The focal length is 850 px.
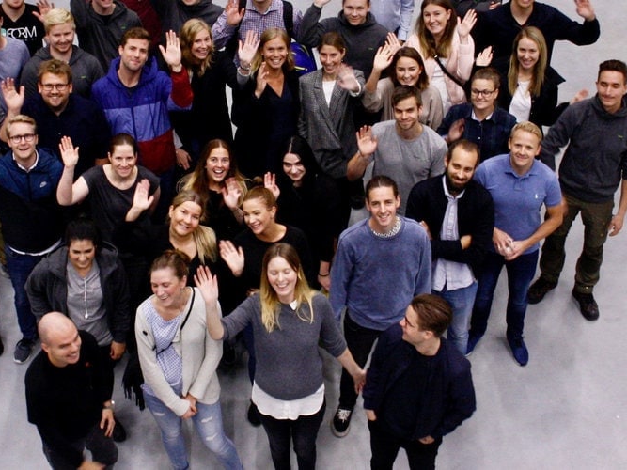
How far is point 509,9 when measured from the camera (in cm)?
534

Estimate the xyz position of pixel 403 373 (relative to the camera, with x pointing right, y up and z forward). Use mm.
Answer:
(358, -553, 3398)

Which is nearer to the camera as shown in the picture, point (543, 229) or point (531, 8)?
point (543, 229)

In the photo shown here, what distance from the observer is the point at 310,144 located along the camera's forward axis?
4.87m

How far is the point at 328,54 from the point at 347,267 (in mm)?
1341

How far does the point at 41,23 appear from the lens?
5.24 meters

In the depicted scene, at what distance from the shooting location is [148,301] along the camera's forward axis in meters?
3.57

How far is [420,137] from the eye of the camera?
4.41 metres

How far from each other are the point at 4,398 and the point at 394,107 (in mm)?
2604

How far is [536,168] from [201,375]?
1.94m

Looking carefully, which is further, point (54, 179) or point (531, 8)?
point (531, 8)

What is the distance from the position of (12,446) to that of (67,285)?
97 centimetres

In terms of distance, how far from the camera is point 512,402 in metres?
4.58

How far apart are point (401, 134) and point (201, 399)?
5.61 feet

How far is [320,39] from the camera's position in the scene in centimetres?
537

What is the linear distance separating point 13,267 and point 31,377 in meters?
1.25

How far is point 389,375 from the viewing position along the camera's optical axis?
11.3ft

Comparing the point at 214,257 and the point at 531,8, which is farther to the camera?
the point at 531,8

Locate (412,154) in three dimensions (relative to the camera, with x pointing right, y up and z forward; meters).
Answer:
(0.51, 0.41, 4.40)

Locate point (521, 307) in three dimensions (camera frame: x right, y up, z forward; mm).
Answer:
(1136, -400, 4718)

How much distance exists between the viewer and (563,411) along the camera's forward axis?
4.54 metres
